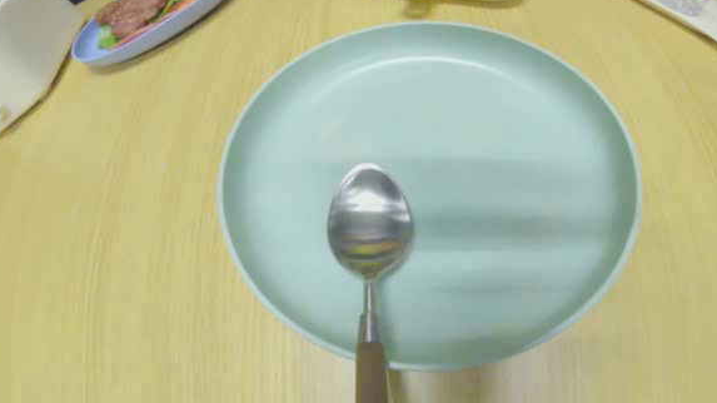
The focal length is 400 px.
<question>Guess how far pixel x=86, y=381 is from the lens. (in inches) Round it. Tell me briefly.</question>
<answer>7 in from the camera.</answer>
<question>For this image, determine the depth of pixel x=195, y=210. (in inches) Round it. Tell me briefly.</question>
<answer>About 9 in.</answer>
<question>How far off is pixel x=86, y=381 from pixel x=130, y=98? (in inches) Round it. Tell me briefly.</question>
<answer>Looks like 10 in.</answer>
<question>How far is pixel x=130, y=98 from where the picture was taken? (in inches) Round it. Tell me briefly.</question>
<answer>The depth is 12 in.</answer>
<question>How far does the camera sit from pixel x=483, y=373? (in inches) Round it. Tell me briefly.</question>
<answer>Maybe 6 in.</answer>
<question>Of pixel x=698, y=369 and pixel x=536, y=40, is the latter farther from the camera? Write 1 for yes and 0 for no.</question>
<answer>1</answer>
